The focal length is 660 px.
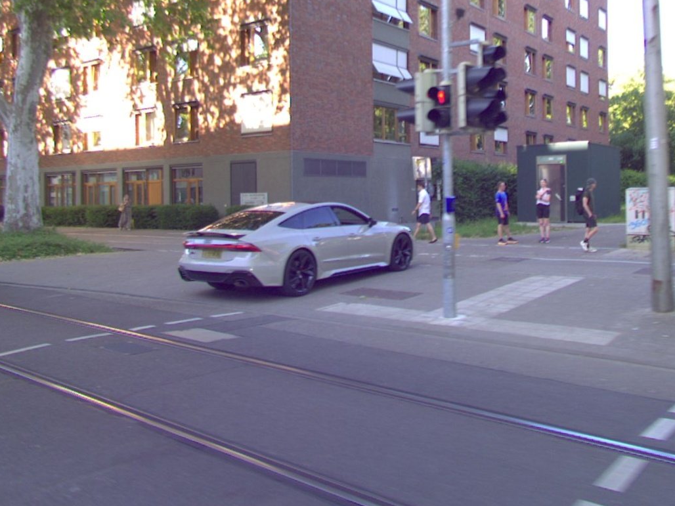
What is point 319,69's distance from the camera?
2918 centimetres

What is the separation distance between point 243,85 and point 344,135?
16.7 ft

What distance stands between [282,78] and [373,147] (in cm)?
640

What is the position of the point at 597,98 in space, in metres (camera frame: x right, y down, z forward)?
(24.15, -13.91, 58.02)

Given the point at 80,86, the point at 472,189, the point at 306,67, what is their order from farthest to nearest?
the point at 80,86
the point at 306,67
the point at 472,189

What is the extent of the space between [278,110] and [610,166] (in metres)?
13.9

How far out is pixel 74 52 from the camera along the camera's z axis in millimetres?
38376

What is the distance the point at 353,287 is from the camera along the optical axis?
1153 centimetres

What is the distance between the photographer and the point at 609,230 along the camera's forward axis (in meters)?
20.2

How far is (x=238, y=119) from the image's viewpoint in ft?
98.1

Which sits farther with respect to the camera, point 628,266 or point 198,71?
point 198,71

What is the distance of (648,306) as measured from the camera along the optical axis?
845 cm

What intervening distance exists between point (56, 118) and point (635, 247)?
35337 millimetres

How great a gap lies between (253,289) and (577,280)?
5466mm

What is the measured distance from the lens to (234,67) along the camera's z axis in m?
30.0

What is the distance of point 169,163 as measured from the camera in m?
33.4

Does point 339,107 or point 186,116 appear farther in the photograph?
point 186,116

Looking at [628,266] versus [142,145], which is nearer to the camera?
[628,266]

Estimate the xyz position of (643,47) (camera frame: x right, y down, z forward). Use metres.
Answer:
(3.90, -2.54, 7.85)

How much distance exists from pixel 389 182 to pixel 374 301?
23968 millimetres

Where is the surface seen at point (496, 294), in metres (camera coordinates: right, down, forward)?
(2.48, 0.63, 10.11)

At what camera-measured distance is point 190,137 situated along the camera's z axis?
3227cm

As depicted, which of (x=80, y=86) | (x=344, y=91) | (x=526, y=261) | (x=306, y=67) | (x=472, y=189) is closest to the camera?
(x=526, y=261)
